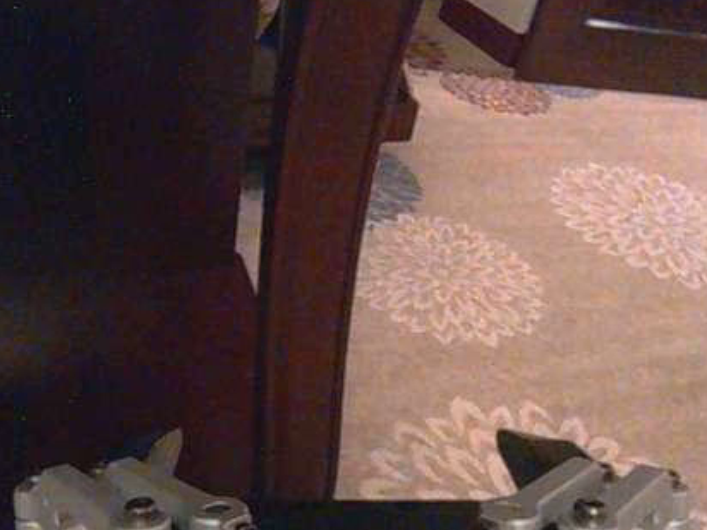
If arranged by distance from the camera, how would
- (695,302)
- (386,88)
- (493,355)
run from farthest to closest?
(695,302), (493,355), (386,88)

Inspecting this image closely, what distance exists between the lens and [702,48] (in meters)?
1.945

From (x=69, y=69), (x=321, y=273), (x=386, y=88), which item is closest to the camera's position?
(x=386, y=88)

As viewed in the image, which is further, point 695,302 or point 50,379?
point 695,302

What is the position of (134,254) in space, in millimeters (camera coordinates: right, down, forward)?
(-274, -13, 826)

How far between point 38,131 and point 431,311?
0.593 m

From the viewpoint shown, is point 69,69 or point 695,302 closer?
point 69,69

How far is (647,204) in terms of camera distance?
1.426 metres

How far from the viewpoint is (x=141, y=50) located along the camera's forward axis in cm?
69.2

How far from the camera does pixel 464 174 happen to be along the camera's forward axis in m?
1.388

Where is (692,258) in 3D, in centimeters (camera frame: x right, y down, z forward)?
(62.5, -1.2, 128.1)

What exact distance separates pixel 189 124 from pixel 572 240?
0.773 m

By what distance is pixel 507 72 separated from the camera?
194.6cm

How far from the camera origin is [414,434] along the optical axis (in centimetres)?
82.3

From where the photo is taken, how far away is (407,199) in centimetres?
126.2

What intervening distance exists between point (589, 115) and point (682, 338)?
870mm

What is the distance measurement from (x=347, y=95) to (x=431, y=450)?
0.526m

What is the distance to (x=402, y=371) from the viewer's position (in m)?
0.905

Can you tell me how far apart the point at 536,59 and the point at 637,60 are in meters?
0.291

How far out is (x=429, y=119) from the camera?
1587 mm

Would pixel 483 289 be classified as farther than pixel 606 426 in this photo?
Yes

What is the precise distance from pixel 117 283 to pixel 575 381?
0.634 m

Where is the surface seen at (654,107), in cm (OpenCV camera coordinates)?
(82.5, -43.4, 191.2)
